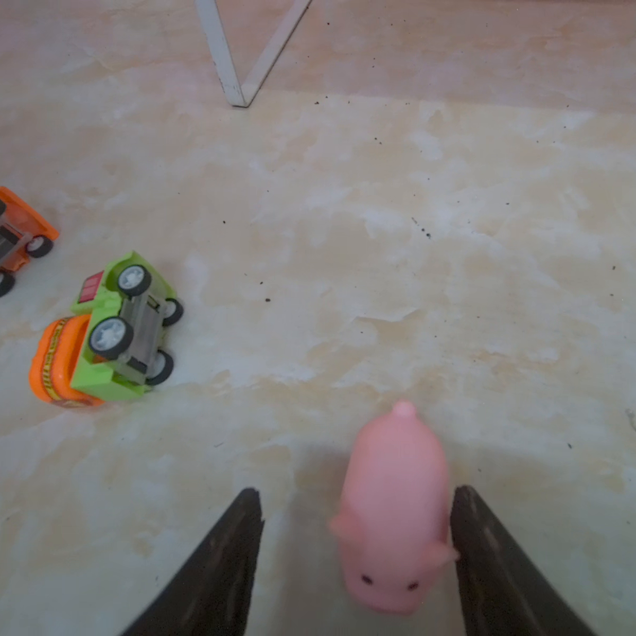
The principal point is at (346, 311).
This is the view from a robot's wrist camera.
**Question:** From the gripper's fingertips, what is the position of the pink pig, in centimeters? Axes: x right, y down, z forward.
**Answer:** (1.0, 0.0, -0.7)

